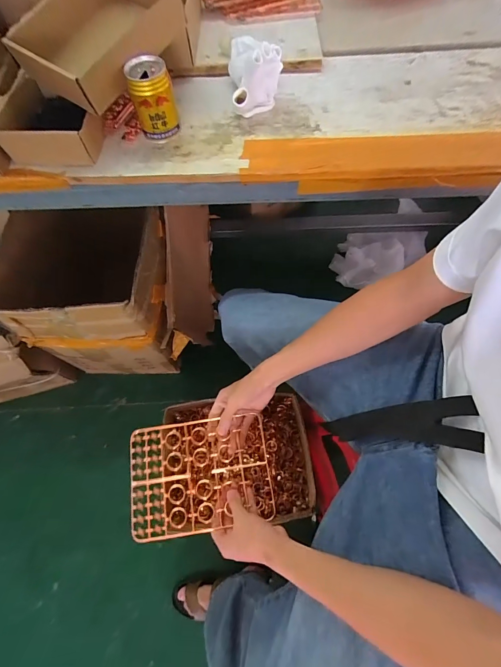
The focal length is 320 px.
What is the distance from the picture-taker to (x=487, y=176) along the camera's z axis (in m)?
0.482

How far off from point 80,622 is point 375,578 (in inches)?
34.51

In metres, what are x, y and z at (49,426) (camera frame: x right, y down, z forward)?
(-0.624, 0.287, 0.974)

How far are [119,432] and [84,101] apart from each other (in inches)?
32.74

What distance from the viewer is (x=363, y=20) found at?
24.58 inches

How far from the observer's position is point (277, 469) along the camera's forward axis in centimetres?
77.9

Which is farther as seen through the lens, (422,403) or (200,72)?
(200,72)

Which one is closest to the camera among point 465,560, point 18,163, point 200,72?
point 465,560

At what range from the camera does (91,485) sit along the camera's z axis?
35.85 inches

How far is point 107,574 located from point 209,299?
0.853 m

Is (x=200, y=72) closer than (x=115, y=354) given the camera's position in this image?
Yes

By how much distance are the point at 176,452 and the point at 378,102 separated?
0.667 m

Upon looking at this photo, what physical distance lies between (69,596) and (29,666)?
0.444 feet

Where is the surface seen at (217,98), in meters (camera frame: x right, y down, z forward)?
(-0.057, -0.408, 0.540)

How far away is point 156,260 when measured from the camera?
0.769 m

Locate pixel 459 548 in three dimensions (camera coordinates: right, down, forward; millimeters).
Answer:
(221, 228, 342)

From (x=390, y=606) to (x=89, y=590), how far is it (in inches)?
34.52

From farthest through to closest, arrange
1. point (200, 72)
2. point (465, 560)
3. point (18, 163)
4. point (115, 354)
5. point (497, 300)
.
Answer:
point (115, 354) → point (200, 72) → point (18, 163) → point (465, 560) → point (497, 300)

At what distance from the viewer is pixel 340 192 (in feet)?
1.709

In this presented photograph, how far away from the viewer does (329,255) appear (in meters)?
1.187

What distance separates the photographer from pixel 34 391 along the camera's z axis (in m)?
1.000

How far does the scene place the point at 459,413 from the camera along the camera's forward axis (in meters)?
0.360

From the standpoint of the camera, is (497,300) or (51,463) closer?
(497,300)
